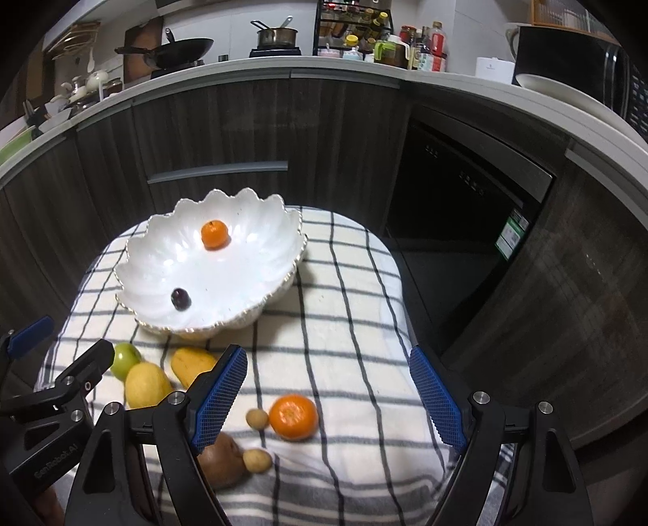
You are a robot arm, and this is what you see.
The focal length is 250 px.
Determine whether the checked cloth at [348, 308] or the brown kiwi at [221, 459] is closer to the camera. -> the brown kiwi
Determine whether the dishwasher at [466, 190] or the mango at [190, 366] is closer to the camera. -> the mango
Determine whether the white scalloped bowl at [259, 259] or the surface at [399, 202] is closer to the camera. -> the white scalloped bowl at [259, 259]
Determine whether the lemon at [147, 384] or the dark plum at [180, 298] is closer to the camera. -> the lemon
